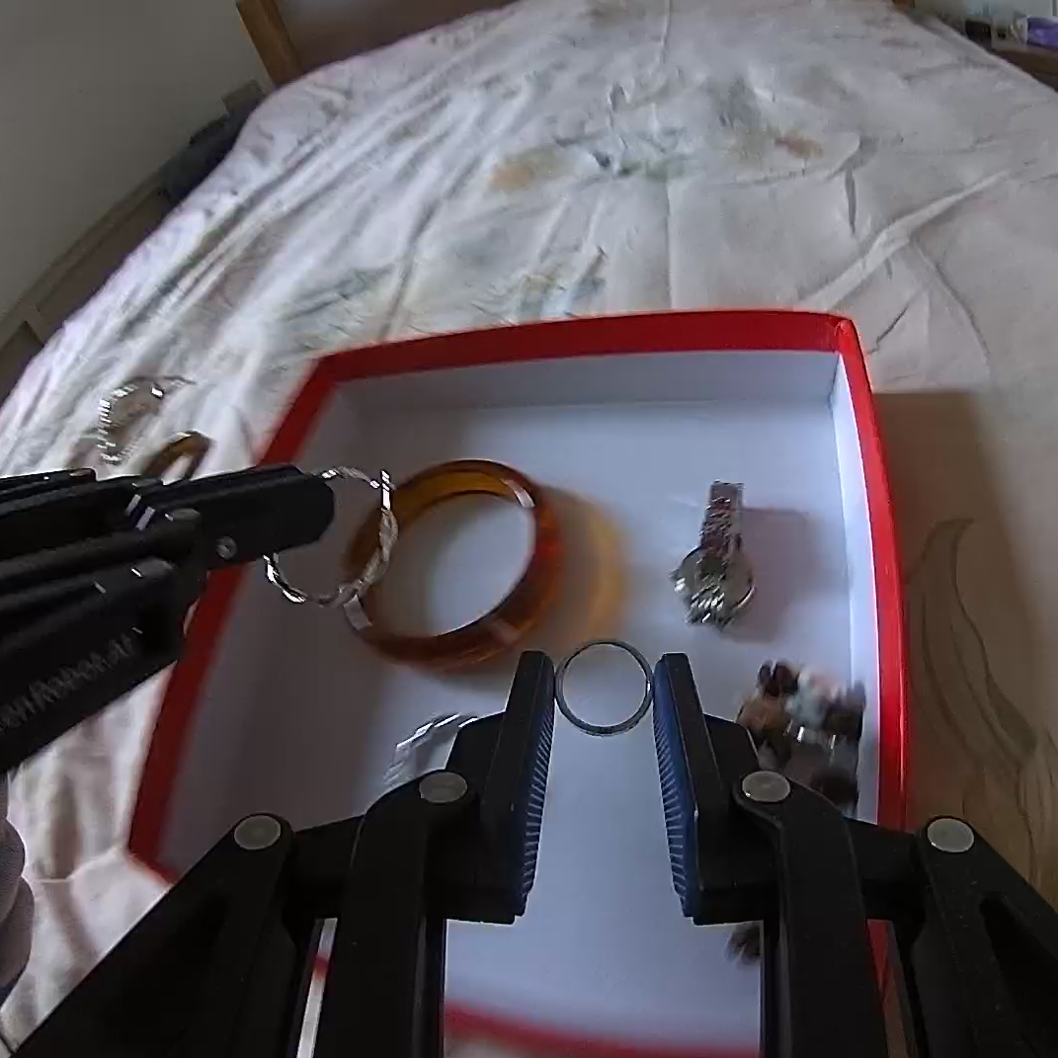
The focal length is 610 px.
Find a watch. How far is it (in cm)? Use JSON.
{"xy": [716, 564], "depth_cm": 17.2}
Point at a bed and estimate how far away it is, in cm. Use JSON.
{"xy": [686, 139], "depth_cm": 38.0}
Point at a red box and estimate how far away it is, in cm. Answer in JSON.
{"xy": [870, 533], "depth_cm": 14.6}
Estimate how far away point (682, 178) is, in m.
0.333
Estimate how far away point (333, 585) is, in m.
0.205
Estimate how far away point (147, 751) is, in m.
0.140
